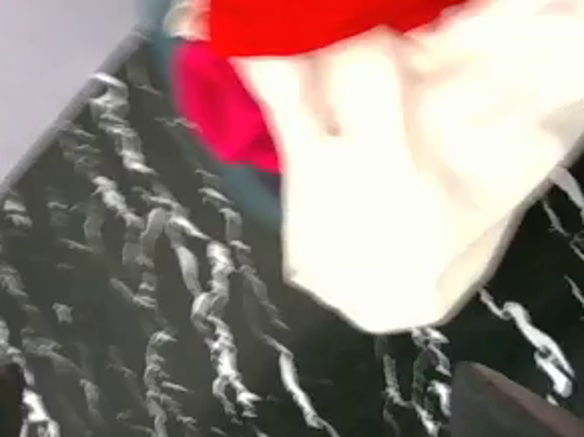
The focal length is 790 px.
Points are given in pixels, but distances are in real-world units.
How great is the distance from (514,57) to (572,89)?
27mm

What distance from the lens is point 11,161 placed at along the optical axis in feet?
2.099

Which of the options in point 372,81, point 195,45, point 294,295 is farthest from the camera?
point 294,295

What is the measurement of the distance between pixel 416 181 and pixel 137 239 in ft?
0.916

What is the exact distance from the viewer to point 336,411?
46.9 centimetres

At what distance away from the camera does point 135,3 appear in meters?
0.568

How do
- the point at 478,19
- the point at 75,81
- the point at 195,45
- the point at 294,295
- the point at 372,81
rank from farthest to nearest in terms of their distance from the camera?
the point at 75,81 → the point at 294,295 → the point at 195,45 → the point at 372,81 → the point at 478,19

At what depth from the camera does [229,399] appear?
20.11 inches

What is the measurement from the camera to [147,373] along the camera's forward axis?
551mm

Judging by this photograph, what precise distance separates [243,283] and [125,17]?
217 millimetres

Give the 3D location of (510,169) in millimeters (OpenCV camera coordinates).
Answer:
(87, -19, 322)

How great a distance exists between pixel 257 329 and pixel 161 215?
115 millimetres

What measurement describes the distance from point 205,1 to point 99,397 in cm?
31.3

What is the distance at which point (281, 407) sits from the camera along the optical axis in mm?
489

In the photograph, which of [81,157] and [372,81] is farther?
[81,157]

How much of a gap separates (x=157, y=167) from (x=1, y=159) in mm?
155

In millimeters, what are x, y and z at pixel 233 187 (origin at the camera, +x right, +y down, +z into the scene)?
(-39, -20, 525)

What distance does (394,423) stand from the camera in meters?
0.448

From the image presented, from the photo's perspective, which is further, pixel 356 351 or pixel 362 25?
pixel 356 351

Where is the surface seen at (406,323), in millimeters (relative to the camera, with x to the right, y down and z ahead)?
(54, 50, 372)

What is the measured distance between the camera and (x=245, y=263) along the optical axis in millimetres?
514

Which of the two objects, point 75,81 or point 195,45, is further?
point 75,81

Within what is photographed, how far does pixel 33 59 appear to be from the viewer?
56.0cm
